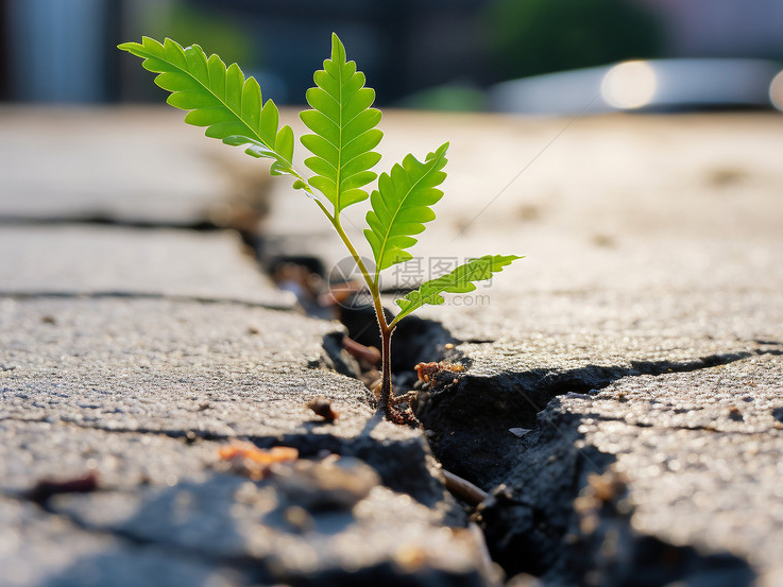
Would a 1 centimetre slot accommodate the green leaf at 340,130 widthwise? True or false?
false
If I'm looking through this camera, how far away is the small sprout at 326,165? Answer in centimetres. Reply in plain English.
From where the picture was taken, the small sprout at 326,165 is about 38.4 centimetres away.
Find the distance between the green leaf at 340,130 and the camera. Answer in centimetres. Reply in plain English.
In this image, the depth of the green leaf at 340,130 is roughly 37.8 centimetres.
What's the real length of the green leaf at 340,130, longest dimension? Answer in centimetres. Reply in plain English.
Physically, the green leaf at 340,130 is about 5.3 centimetres in length.
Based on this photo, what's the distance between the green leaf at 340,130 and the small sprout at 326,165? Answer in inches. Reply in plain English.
The distance of the green leaf at 340,130 from the small sprout at 326,165 is about 0.5 inches.
